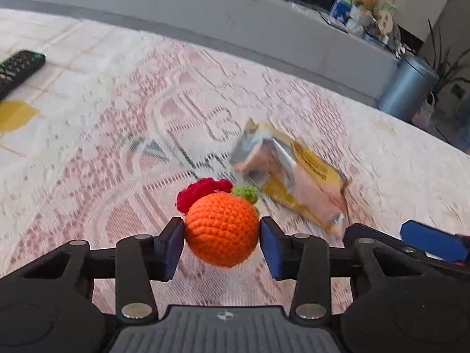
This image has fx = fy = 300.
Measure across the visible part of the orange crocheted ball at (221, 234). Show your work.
True size ≈ 3.6 cm
Edge pixels: (221, 192), (221, 267)
Size in the image = 267 − 192 = 75 px
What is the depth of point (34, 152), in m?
0.207
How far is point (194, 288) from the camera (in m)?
0.176
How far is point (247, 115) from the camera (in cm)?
32.7
